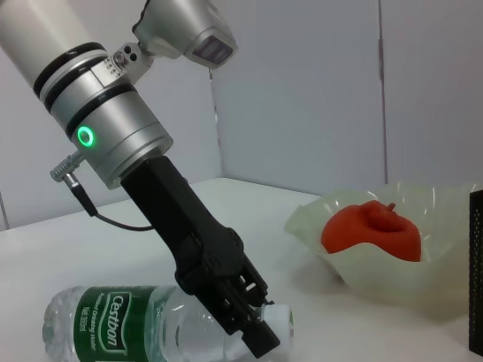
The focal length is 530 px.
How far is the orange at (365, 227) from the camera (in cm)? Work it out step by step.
True span ~ 8.1 cm
Endpoints: (326, 224), (419, 233)
Apparent span = sqrt((419 - 326)**2 + (233 - 224)**2) = 93 px
Distance = focal length * true span / apparent span = 530 * 8.1 / 93 = 46.2 cm
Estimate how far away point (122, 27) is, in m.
0.89
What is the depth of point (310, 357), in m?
0.38
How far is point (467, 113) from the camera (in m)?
0.57
